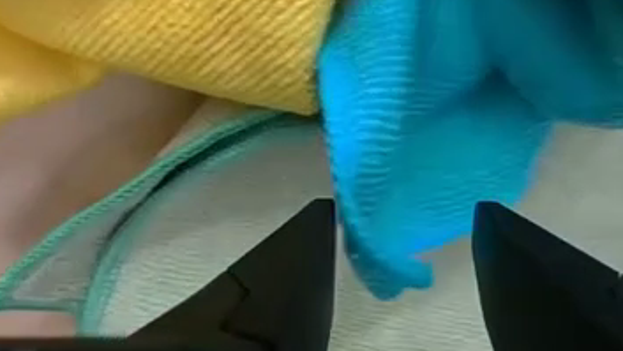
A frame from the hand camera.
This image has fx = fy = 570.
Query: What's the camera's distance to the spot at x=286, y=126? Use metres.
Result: ~0.169 m
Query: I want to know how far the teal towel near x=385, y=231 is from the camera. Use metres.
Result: ~0.118 m
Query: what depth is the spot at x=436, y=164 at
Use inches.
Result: ~4.8 in
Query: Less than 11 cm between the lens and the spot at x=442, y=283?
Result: no
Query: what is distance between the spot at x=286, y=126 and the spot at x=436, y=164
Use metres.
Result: ~0.059 m
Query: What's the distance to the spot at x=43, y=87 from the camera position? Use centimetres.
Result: ~13.5 cm
